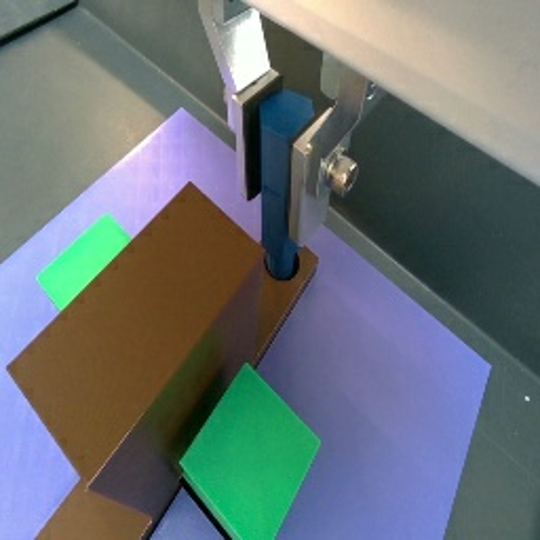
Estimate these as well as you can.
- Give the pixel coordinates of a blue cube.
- Not in view.
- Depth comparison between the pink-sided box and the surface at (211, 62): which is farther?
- Pink-sided box not found.
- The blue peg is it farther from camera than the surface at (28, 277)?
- No.
